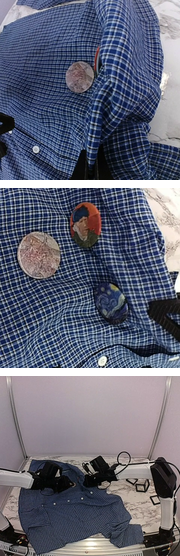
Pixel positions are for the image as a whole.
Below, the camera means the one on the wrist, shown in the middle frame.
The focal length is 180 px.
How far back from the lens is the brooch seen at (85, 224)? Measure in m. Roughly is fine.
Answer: 0.17 m
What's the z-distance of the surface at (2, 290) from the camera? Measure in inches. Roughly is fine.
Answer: 6 in
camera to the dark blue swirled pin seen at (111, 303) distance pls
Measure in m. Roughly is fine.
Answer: 0.18 m
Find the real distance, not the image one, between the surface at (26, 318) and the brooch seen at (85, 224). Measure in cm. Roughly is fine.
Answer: 10 cm
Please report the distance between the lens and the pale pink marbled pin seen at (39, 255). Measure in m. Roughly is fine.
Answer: 0.16 m
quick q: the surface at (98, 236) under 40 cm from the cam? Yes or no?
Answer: yes
